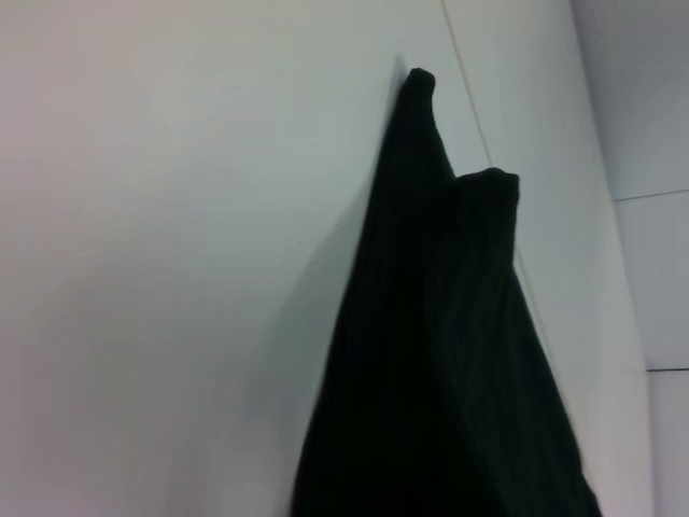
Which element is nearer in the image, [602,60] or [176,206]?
[176,206]

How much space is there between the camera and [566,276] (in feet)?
1.961

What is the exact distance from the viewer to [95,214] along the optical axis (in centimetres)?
12.6

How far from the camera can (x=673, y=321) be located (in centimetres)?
115.6

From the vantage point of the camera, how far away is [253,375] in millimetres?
164

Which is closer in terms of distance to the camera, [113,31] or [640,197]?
[113,31]

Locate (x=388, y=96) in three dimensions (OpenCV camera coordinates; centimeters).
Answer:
(2.1, -6.8, 26.7)

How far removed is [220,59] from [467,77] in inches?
9.40

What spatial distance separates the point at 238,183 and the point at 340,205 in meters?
0.056

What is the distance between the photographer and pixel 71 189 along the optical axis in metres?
0.122

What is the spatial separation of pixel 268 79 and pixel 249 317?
7.0 cm

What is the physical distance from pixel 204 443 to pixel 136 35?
90 mm

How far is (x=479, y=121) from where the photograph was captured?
15.30 inches

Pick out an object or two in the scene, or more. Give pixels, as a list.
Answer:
- black shirt [452,355]

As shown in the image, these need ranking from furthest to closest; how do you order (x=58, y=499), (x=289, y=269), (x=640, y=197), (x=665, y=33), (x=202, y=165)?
(x=640, y=197)
(x=665, y=33)
(x=289, y=269)
(x=202, y=165)
(x=58, y=499)

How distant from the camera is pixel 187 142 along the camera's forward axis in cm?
15.3

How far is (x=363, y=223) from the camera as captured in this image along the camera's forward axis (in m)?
0.231

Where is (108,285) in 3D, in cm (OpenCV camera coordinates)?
(-4.4, 0.4, 12.7)
